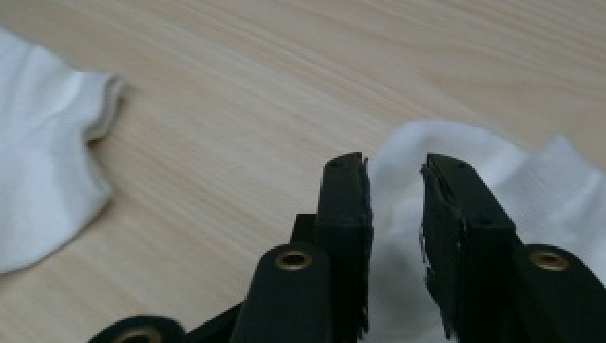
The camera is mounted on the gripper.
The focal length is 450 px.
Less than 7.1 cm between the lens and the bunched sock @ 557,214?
No.
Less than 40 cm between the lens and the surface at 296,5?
Yes.
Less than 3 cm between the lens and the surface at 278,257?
No.
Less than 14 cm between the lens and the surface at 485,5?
No.
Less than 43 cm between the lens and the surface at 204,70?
Yes.
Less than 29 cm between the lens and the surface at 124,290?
Yes.
